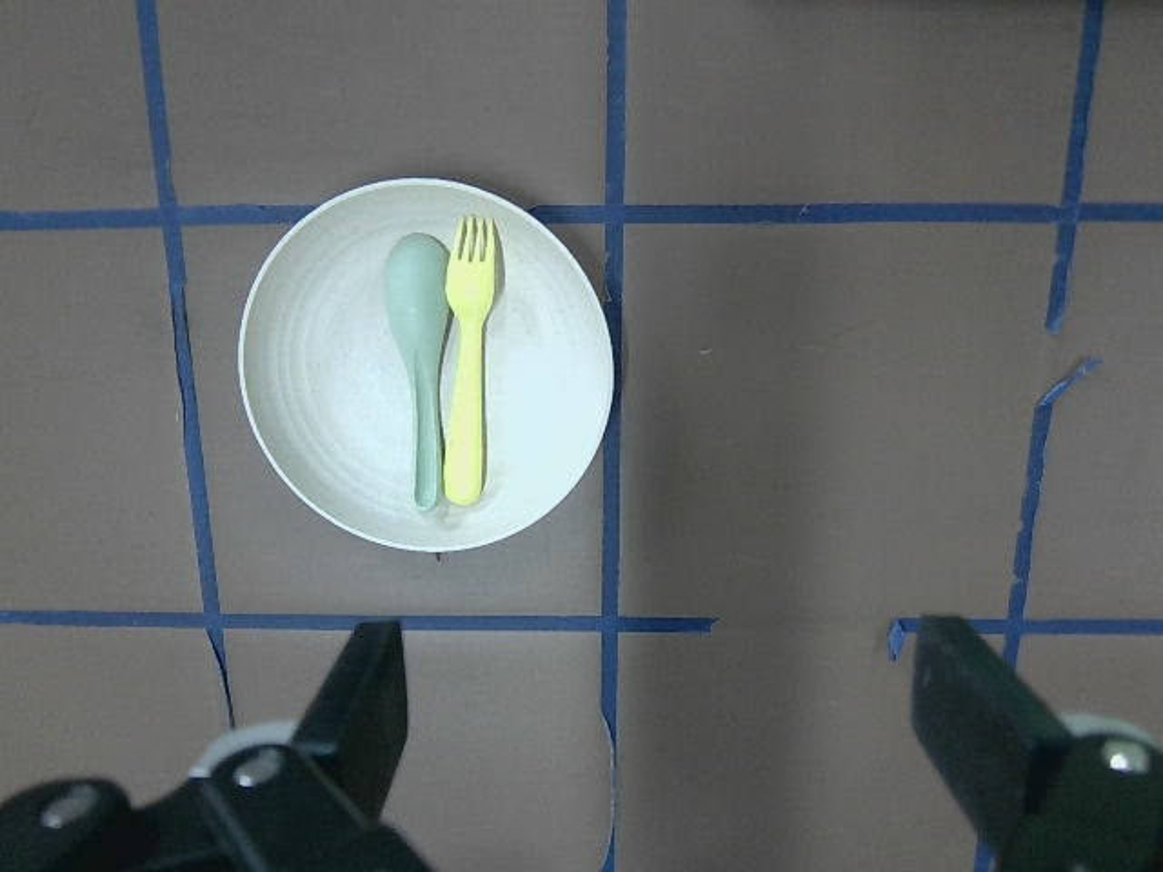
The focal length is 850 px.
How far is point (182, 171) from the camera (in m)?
0.449
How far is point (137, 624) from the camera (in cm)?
51.1
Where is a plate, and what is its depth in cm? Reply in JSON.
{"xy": [328, 391], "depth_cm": 47.4}
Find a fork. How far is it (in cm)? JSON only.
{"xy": [467, 366], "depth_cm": 45.9}
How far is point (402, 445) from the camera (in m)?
0.483
